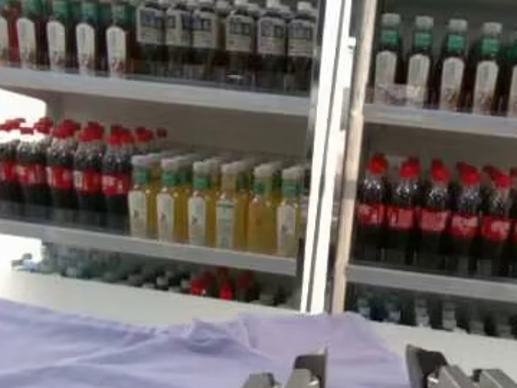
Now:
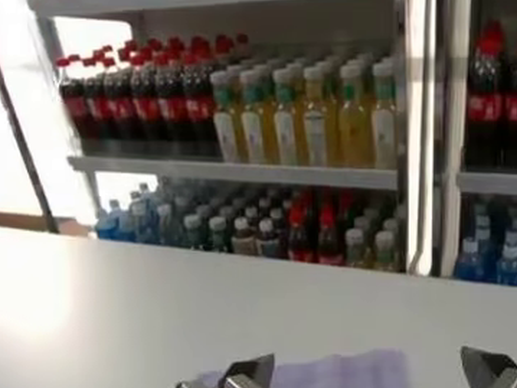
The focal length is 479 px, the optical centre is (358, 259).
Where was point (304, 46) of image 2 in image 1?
[218, 150]
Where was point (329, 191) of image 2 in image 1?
[229, 273]
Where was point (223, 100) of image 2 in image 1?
[141, 180]
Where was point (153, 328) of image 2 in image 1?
[99, 333]
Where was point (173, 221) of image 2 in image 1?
hidden
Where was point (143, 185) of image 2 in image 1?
[27, 255]
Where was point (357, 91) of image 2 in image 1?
[267, 188]
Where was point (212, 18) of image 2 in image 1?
[134, 112]
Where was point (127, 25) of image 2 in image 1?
[44, 104]
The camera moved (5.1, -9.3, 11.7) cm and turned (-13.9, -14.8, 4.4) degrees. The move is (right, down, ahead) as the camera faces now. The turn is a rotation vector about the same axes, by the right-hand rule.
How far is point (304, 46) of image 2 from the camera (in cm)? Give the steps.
Match in image 1: (218, 150)
Lens distortion: small
Corrected for the turn = (218, 150) rotated by (13.9, 14.8, -4.4) degrees = (327, 33)
Parallax in x = 327 − 304 = 23 px
Pixels from centre = 327 − 358 = -31 px
Depth = (focal length × move right − pixels from centre × move ahead) / parallax = (479 × 5.1 − (-31) × 11.7) / 23 = (2442.9 − (-362.7)) / 23 = 2805.6 / 23 = 122.0 cm
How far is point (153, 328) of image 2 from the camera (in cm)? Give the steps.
Match in image 1: (99, 333)
Lens distortion: small
Corrected for the turn = (99, 333) rotated by (13.9, 14.8, -4.4) degrees = (246, 227)
Parallax in y = 227 − 328 = -101 px
Pixels from centre = 227 − 259 = -32 px
Depth = (focal length × move down − pixels from centre × move ahead) / parallax = (479 × (-9.3) − (-32) × 11.7) / (-101) = (-4454.7 − (-374.4)) / (-101) = -4080.3 / (-101) = 40.4 cm
